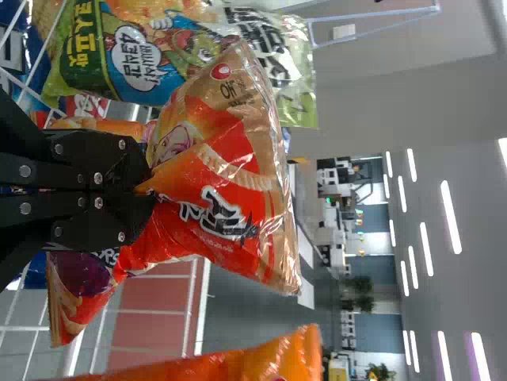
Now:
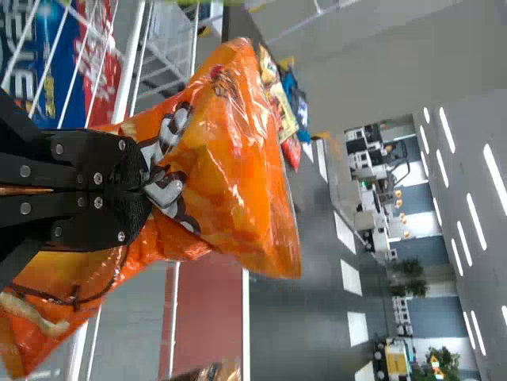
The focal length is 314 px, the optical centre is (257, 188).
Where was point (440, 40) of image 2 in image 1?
[421, 90]
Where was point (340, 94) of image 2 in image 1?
[321, 123]
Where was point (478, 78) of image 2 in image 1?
[449, 129]
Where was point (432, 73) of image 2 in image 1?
[410, 118]
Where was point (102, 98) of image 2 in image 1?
hidden
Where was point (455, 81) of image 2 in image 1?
[430, 128]
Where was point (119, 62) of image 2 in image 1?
hidden
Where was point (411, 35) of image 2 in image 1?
[397, 80]
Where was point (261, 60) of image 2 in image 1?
hidden
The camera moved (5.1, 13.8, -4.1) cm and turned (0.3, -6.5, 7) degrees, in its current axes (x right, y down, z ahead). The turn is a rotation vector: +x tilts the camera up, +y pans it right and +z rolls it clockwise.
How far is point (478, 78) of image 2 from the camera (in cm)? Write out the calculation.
Match in image 1: (449, 129)
Lens distortion: small
With the camera's turn undone = (449, 129) rotated by (-0.3, 6.5, -7) degrees = (492, 99)
Parallax in y = 99 − 78 = 21 px
Pixels from centre = 99 − 188 = -89 px
Depth = (focal length × move down − pixels from centre × move ahead) ÷ parallax = (314 × 13.8 − (-89) × (-4.1)) ÷ 21 = (4333.2 − 364.9) ÷ 21 = 3968.3 ÷ 21 = 189.0 cm
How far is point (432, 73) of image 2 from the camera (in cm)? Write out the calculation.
Match in image 1: (410, 118)
Lens distortion: small
With the camera's turn undone = (410, 118) rotated by (-0.3, 6.5, -7) degrees = (446, 94)
Parallax in y = 94 − 73 = 21 px
Pixels from centre = 94 − 188 = -94 px
Depth = (focal length × move down − pixels from centre × move ahead) ÷ parallax = (314 × 13.8 − (-94) × (-4.1)) ÷ 21 = (4333.2 − 385.4) ÷ 21 = 3947.8 ÷ 21 = 188.0 cm
